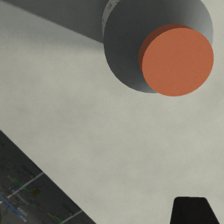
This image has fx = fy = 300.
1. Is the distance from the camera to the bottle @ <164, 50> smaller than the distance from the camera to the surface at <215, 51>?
Yes.
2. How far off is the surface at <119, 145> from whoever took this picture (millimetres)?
321 millimetres.
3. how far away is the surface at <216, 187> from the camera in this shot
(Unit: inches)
13.7 inches.
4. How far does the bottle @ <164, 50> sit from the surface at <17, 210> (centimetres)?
138.9 centimetres.
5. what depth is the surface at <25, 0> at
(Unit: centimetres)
25.7 centimetres.
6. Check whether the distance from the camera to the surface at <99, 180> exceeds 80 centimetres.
No.
